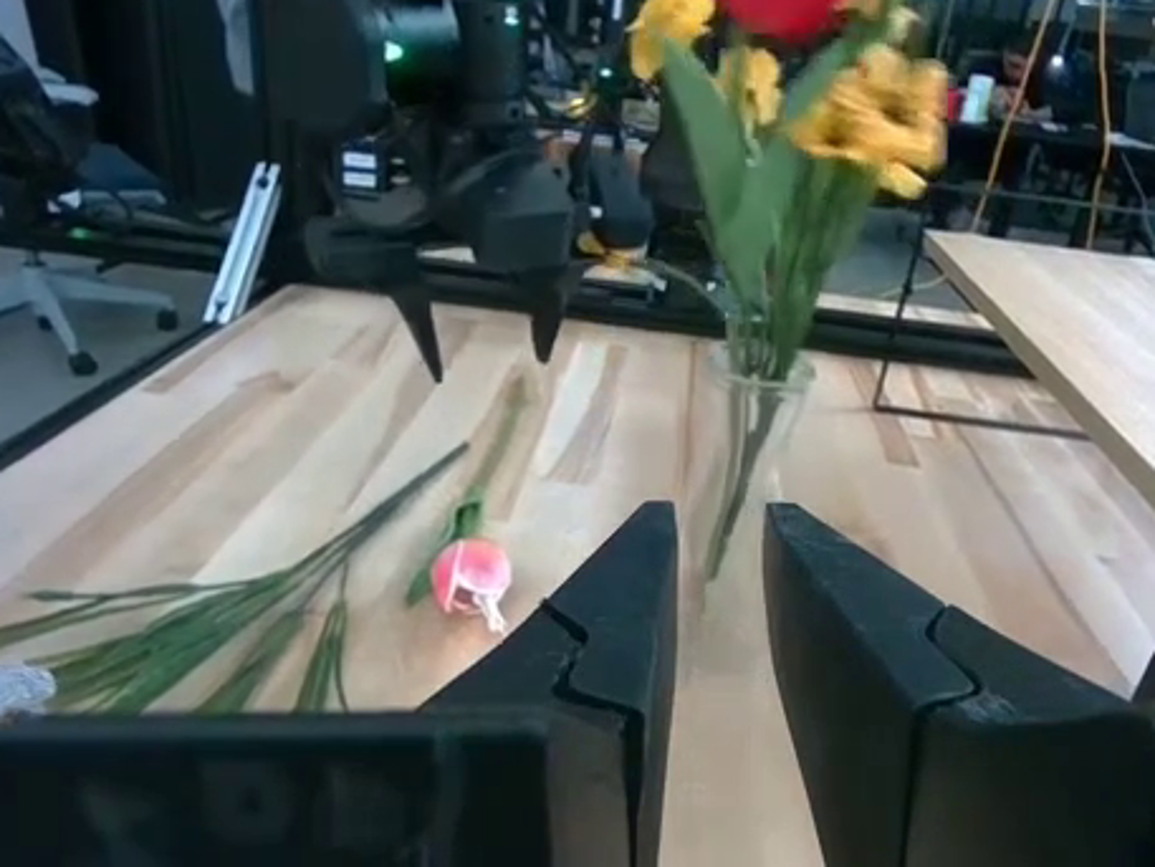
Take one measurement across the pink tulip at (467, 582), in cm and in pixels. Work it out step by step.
Real size ≈ 3.5 cm
Edge pixels: (432, 578), (509, 588)
Size in pixels = √((509 − 432)² + (588 − 578)²) = 78 px
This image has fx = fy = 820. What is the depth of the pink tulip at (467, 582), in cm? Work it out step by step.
Distance = focal length × real size / size in pixels = 820 × 3.5 / 78 = 36.8 cm
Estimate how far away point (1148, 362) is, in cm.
38.7
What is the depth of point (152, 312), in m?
2.955
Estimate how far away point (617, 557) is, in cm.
8.7
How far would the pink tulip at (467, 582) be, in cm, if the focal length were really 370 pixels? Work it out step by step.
Distance = focal length × real size / size in pixels = 370 × 3.5 / 78 = 16.6 cm
